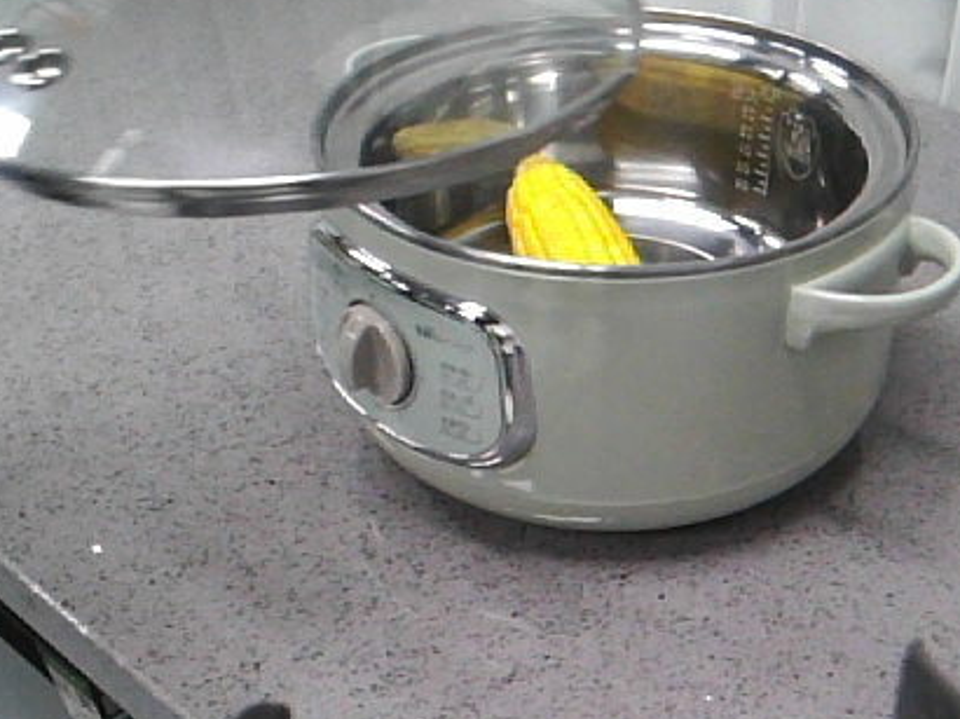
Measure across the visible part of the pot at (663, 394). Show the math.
True span ~ 24.1 cm
Opposite edges: (390, 456), (914, 127)
Span in the image = sqrt((914 - 390)**2 + (456 - 127)**2) = 619 px
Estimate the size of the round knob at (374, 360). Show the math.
True span ~ 3.6 cm
Opposite edges: (374, 307), (374, 399)
Span in the image = 399 - 307 = 92 px
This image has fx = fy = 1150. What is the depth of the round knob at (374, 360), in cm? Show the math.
Distance = focal length * true span / span in the image = 1150 * 3.6 / 92 = 45.0 cm
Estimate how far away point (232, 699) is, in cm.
41.1
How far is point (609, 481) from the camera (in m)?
0.43
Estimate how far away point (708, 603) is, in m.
0.45
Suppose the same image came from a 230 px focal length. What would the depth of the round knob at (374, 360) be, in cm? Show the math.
Distance = focal length * true span / span in the image = 230 * 3.6 / 92 = 9.0 cm
